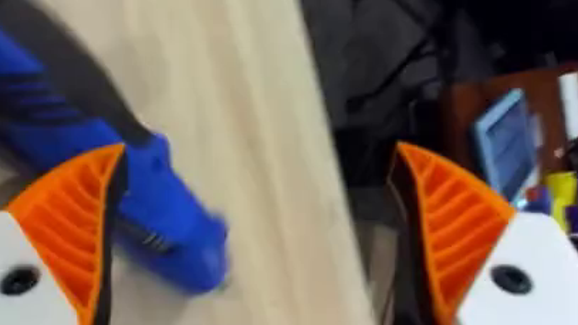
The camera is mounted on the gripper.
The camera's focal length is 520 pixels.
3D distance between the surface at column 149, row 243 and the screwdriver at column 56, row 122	8.0 cm.
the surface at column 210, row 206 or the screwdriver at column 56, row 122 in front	The screwdriver at column 56, row 122.
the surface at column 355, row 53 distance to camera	209.2 cm.
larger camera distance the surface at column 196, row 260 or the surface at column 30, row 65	The surface at column 196, row 260.
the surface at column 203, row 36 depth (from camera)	34.7 cm.
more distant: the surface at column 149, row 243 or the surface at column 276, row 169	The surface at column 276, row 169.
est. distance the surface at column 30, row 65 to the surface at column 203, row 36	15.9 cm.
